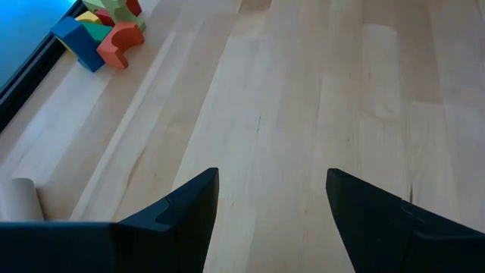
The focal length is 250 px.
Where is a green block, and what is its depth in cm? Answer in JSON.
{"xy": [98, 30], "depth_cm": 33.9}
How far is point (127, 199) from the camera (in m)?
0.255
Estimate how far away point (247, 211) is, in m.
0.243
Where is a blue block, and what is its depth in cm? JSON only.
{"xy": [70, 30], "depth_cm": 29.6}
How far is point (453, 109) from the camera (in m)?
0.281
